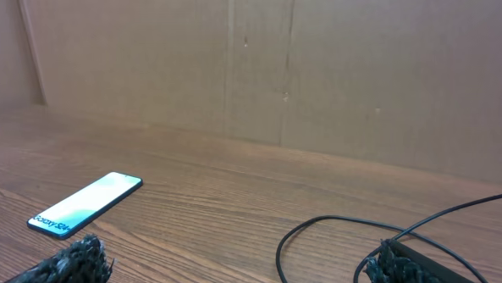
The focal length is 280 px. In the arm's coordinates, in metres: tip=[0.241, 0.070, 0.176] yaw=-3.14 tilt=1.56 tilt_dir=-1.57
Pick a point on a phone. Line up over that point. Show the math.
Phone: pixel (64, 219)
Going straight down, the gripper lands: below the picture
Offset right in the picture ≈ -0.256 m
Offset up in the picture ≈ 0.241 m
Picture right, in the arm's axes = (cos(yaw), sin(yaw)) = (cos(-3.14), sin(-3.14)) = (-1.000, -0.002)
Picture up, in the arm's axes = (-sin(yaw), cos(yaw)) = (0.002, -1.000)
Move = offset right × picture right + offset up × picture up = -0.256 × (-1.000, -0.002) + 0.241 × (0.002, -1.000) = (0.256, -0.240) m
Target = tip + move = (0.241, 0.070) + (0.256, -0.240) = (0.497, -0.170) m
Length of the move = √(0.256² + (-0.240)²) = 0.351 m
Already lined up (within 0.02 m)? 0.351 ≥ 0.02, so no
